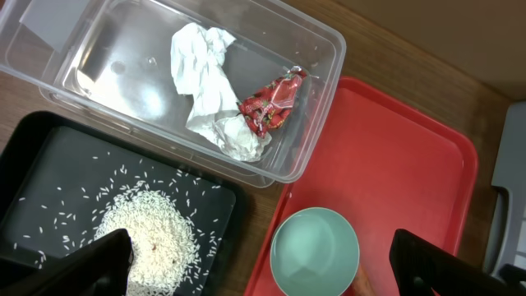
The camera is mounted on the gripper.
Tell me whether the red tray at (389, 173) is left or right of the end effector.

right

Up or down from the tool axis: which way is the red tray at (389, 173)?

down

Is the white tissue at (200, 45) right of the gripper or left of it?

left

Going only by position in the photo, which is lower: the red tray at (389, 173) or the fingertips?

The fingertips.

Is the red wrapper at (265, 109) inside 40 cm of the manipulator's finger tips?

Yes.

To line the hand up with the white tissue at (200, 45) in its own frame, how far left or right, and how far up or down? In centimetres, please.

8.0 left / 4.1 up

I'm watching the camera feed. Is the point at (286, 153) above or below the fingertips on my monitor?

Above.

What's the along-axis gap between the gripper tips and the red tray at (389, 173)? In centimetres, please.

28.8

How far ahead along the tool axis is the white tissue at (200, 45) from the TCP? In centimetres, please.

28.6

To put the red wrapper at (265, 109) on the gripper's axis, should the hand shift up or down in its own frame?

down

